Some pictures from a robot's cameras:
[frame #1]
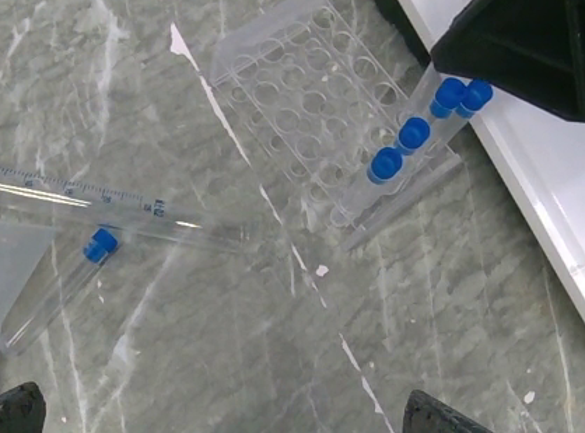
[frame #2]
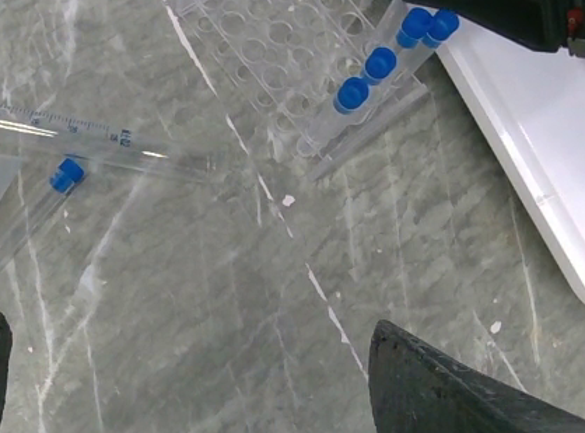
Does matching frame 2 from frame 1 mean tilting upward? No.
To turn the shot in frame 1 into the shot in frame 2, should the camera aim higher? No.
